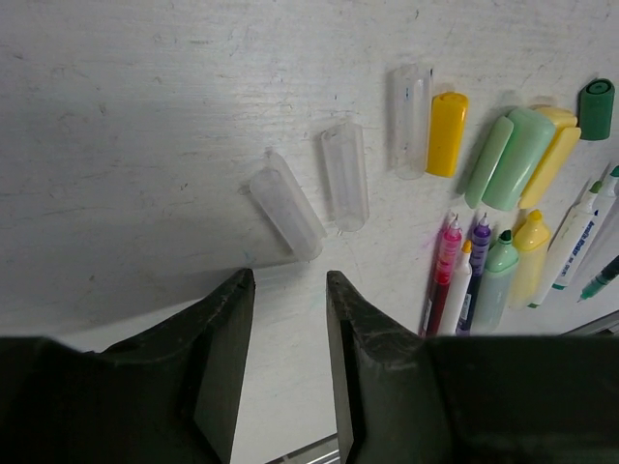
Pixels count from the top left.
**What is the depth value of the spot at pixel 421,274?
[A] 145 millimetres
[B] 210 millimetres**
B

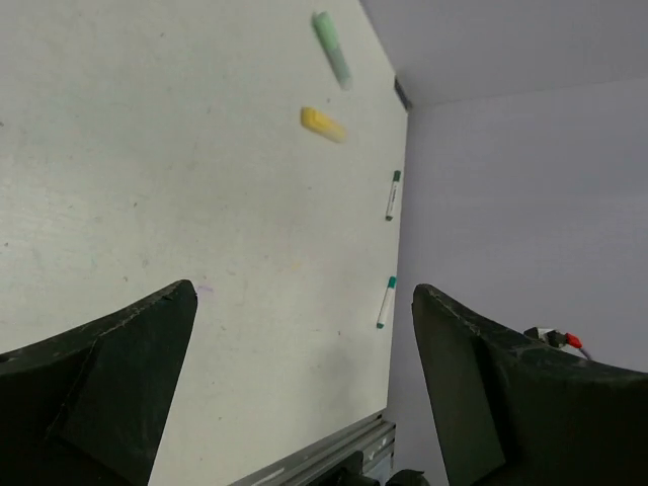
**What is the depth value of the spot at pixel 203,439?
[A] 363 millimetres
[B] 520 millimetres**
A

